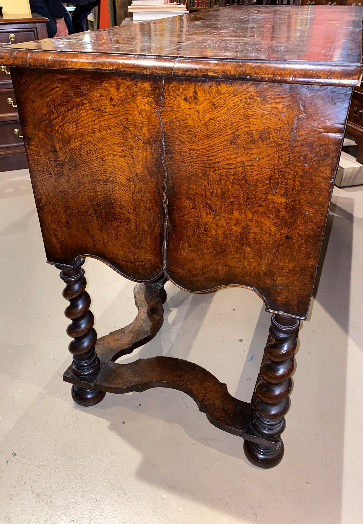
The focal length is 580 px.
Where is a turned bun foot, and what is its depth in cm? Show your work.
Pixel: (263, 454)
Endpoints: (243, 450), (282, 457)
Size in the image = √((282 - 243)² + (457 - 450)²) = 40 px
Real size ≈ 8.5 cm
Distance = focal length · real size / size in the image = 580 · 8.5 / 40 = 123.2 cm
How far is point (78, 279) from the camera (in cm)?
124.8
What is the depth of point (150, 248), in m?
1.09
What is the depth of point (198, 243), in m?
1.05
